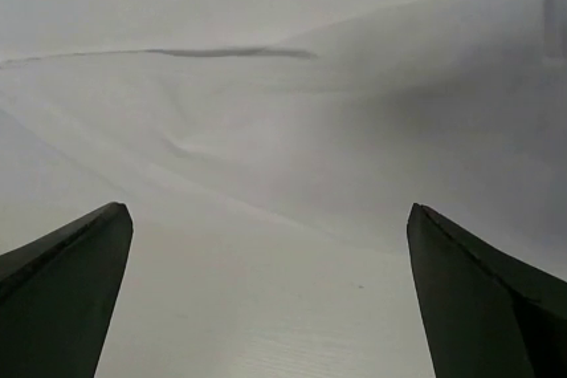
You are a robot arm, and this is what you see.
Depth reading at the white fabric at pixel (x=208, y=9)? Reply in plain English. -> It's about 25.4 cm away.
left or right of the jaws: the white fabric at pixel (x=208, y=9)
Reply in plain English. -> From what I can see, left.
